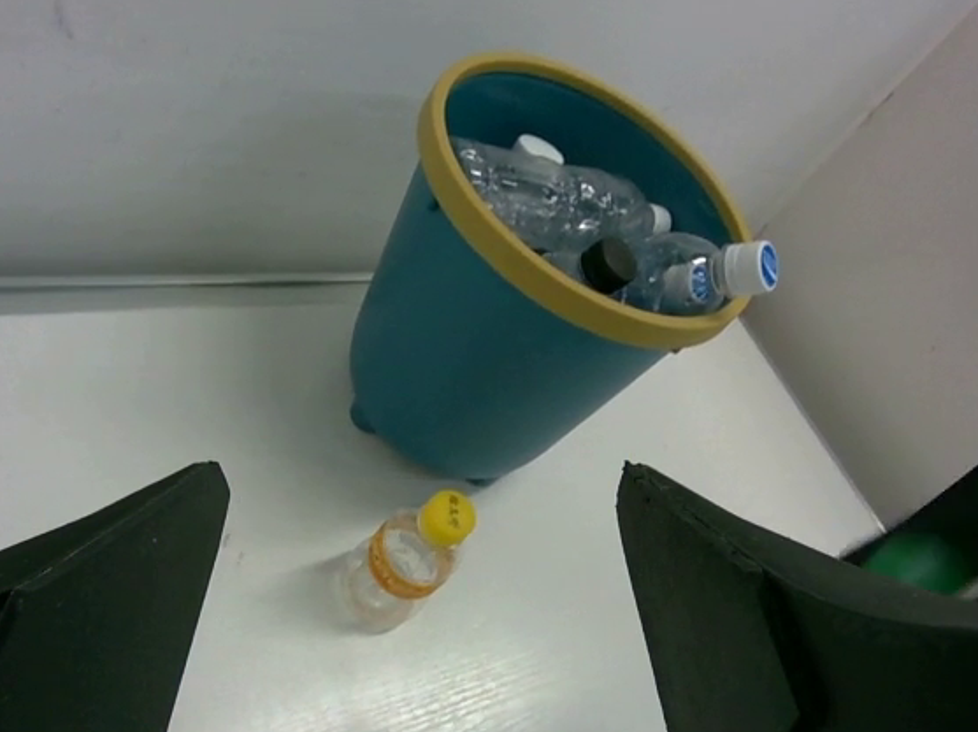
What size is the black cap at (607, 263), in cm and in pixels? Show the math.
True span ≈ 2.7 cm
Edges: (596, 244), (621, 286)
Apparent span = √((621 - 596)² + (286 - 244)²) = 49 px
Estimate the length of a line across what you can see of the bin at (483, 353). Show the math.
True span ≈ 22.3 cm
Edges: (390, 236), (714, 335)
Apparent span = √((714 - 390)² + (335 - 236)²) = 339 px
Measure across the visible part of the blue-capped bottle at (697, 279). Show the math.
True span ≈ 4.6 cm
Edges: (694, 315), (702, 238)
Apparent span = √((702 - 694)² + (315 - 238)²) = 77 px
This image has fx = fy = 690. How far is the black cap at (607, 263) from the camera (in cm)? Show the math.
Depth = focal length × true span / apparent span = 690 × 2.7 / 49 = 38.0 cm
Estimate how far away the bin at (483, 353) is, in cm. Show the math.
Depth = focal length × true span / apparent span = 690 × 22.3 / 339 = 45.4 cm
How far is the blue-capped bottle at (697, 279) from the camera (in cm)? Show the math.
Depth = focal length × true span / apparent span = 690 × 4.6 / 77 = 41.2 cm
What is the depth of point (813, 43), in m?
0.711
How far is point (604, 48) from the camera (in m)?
0.620
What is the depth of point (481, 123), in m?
0.510
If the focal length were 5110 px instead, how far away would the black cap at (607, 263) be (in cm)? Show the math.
Depth = focal length × true span / apparent span = 5110 × 2.7 / 49 = 281.6 cm
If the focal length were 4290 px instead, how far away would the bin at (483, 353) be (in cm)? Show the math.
Depth = focal length × true span / apparent span = 4290 × 22.3 / 339 = 282.2 cm
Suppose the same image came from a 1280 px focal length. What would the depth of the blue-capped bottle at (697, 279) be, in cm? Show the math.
Depth = focal length × true span / apparent span = 1280 × 4.6 / 77 = 76.5 cm
